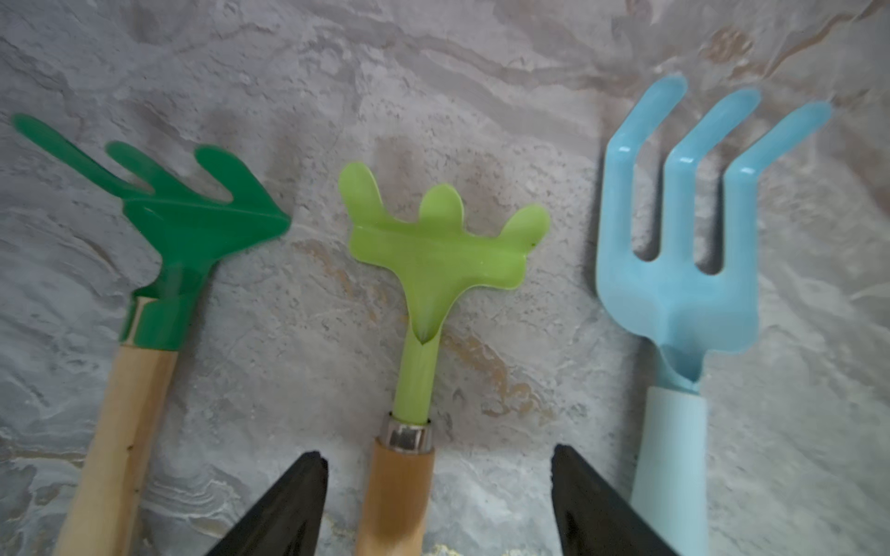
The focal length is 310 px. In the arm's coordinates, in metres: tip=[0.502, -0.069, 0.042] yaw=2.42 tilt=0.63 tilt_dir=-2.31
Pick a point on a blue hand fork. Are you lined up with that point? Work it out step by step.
Blue hand fork: pixel (675, 269)
Spot straight below the gripper: (437, 445)
Gap right in the picture ≈ 0.095 m
Gap up in the picture ≈ 0.060 m
Picture right, in the arm's axes = (cos(yaw), sin(yaw)) = (cos(2.42), sin(2.42)) = (-0.751, 0.661)
Picture up, in the arm's axes = (-sin(yaw), cos(yaw)) = (-0.661, -0.751)
Move = gap right × picture right + gap up × picture up = 0.095 × (-0.751, 0.661) + 0.060 × (-0.661, -0.751) = (-0.111, 0.018) m
Goal = tip + move = (0.502, -0.069) + (-0.111, 0.018) = (0.391, -0.051) m
Length of the move = √((-0.111)² + 0.018²) = 0.112 m
Lined up (within 0.02 m)? 0.112 ≥ 0.02, so no
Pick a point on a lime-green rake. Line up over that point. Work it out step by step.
Lime-green rake: pixel (434, 239)
Spot straight below the gripper: (437, 445)
Gap right in the picture ≈ 0.000 m
Gap up in the picture ≈ 0.070 m
Picture right, in the arm's axes = (cos(yaw), sin(yaw)) = (cos(2.42), sin(2.42)) = (-0.751, 0.661)
Picture up, in the arm's axes = (-sin(yaw), cos(yaw)) = (-0.661, -0.751)
Move = gap right × picture right + gap up × picture up = 0.000 × (-0.751, 0.661) + 0.070 × (-0.661, -0.751) = (-0.046, -0.053) m
Goal = tip + move = (0.502, -0.069) + (-0.046, -0.053) = (0.456, -0.122) m
Length of the move = √((-0.046)² + (-0.053)²) = 0.070 m
Lined up before moving (within 0.02 m)? 0.070 ≥ 0.02, so no
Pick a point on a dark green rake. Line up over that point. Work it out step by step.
Dark green rake: pixel (193, 216)
Spot straight below the gripper: (437, 445)
Gap right in the picture ≈ -0.096 m
Gap up in the picture ≈ 0.080 m
Picture right, in the arm's axes = (cos(yaw), sin(yaw)) = (cos(2.42), sin(2.42)) = (-0.751, 0.661)
Picture up, in the arm's axes = (-sin(yaw), cos(yaw)) = (-0.661, -0.751)
Move = gap right × picture right + gap up × picture up = -0.096 × (-0.751, 0.661) + 0.080 × (-0.661, -0.751) = (0.019, -0.124) m
Goal = tip + move = (0.502, -0.069) + (0.019, -0.124) = (0.521, -0.193) m
Length of the move = √(0.019² + (-0.124)²) = 0.125 m
Lined up before moving (within 0.02 m)? 0.125 ≥ 0.02, so no
